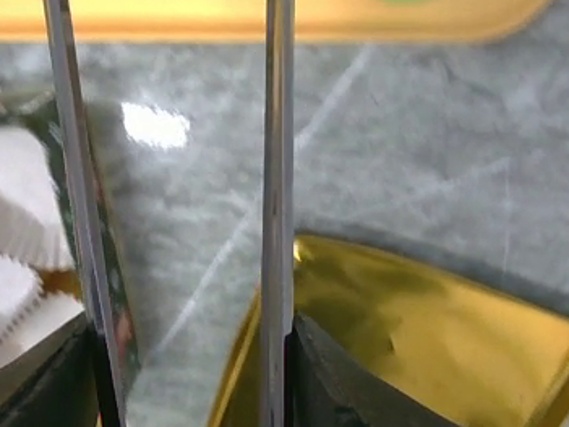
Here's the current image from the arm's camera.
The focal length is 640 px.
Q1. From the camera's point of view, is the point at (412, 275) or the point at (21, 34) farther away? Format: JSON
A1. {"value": "point at (412, 275)"}

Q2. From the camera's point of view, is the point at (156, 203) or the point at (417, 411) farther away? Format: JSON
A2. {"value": "point at (156, 203)"}

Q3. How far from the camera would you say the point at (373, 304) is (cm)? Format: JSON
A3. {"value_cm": 34.1}

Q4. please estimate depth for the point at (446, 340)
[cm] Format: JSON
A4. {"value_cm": 34.8}

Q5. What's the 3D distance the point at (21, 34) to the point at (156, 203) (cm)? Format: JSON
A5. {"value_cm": 10.2}

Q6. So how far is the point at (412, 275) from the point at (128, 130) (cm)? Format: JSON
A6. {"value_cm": 16.0}

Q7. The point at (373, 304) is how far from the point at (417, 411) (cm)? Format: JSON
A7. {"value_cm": 25.3}

